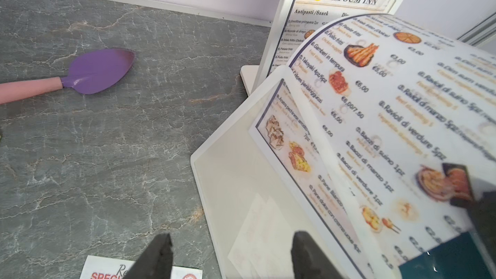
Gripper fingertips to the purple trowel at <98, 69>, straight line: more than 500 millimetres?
no
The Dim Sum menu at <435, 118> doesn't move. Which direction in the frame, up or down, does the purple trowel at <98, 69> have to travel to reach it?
down
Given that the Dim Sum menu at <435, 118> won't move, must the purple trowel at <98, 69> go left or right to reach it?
right
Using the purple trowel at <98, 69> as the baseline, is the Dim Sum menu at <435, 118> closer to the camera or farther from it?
closer
